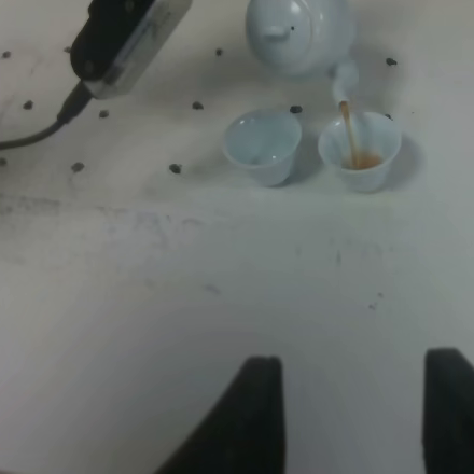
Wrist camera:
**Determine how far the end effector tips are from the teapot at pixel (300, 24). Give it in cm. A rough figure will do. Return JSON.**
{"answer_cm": 31}

